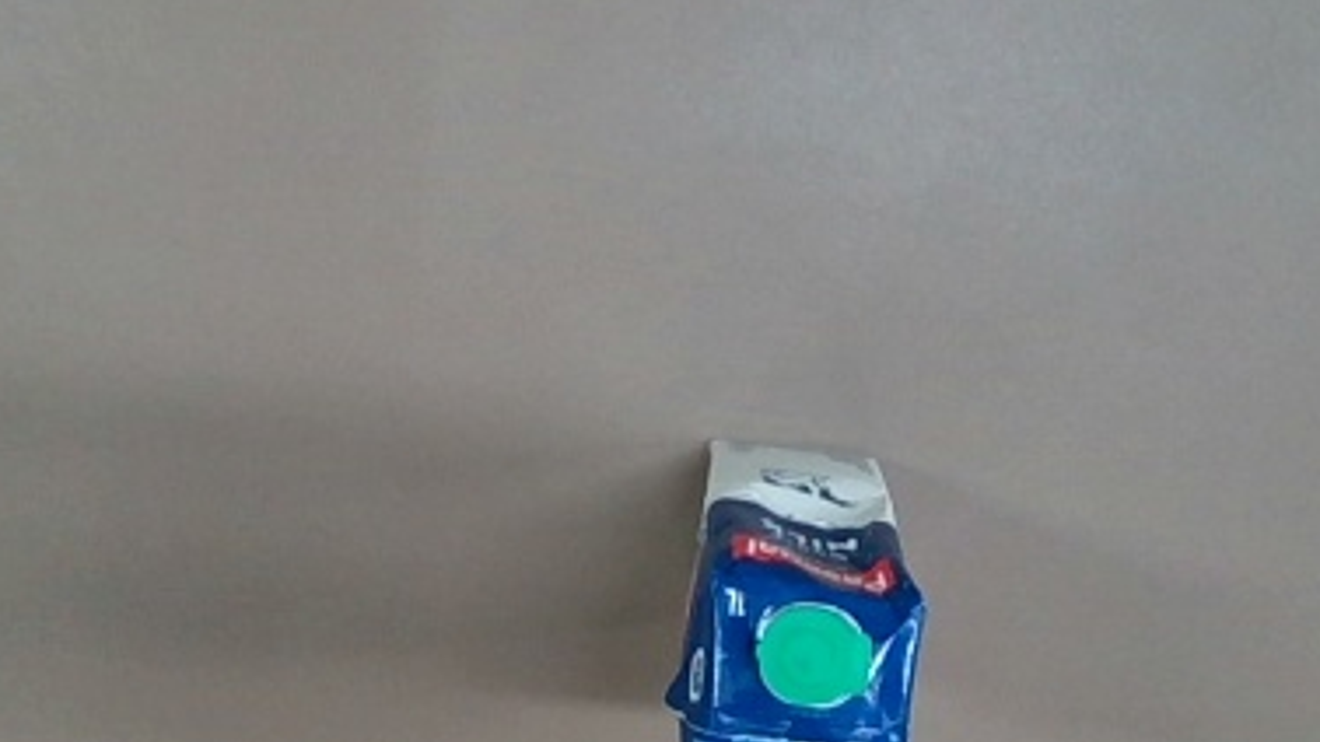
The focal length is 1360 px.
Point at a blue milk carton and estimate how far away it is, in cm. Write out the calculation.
Location: (793, 687)
Opposite edges: (692, 615), (919, 638)
Apparent size = √((919 - 692)² + (638 - 615)²) = 228 px
Actual size ≈ 7.2 cm
Depth = focal length × actual size / apparent size = 1360 × 7.2 / 228 = 42.9 cm
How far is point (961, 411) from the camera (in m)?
0.604
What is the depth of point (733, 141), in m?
0.587
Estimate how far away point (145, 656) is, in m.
0.638
